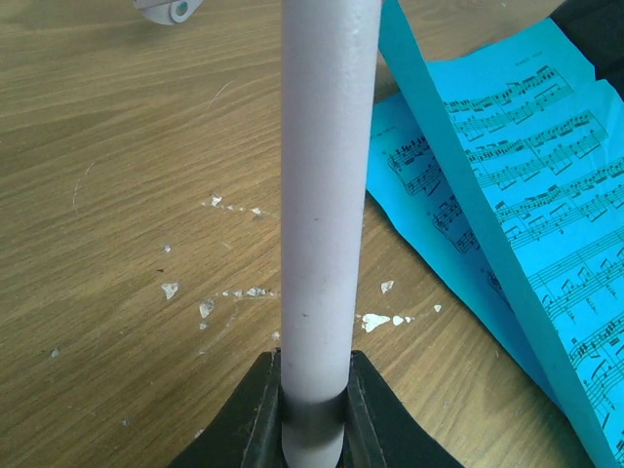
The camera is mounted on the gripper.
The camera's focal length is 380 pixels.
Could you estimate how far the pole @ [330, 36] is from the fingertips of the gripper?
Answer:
Around 7.6 centimetres to the pole.
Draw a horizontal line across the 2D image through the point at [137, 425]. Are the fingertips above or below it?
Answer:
In the 2D image, the fingertips are above the point at [137, 425].
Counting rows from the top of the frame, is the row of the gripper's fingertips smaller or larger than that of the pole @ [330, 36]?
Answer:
The row number is larger for the gripper's fingertips.
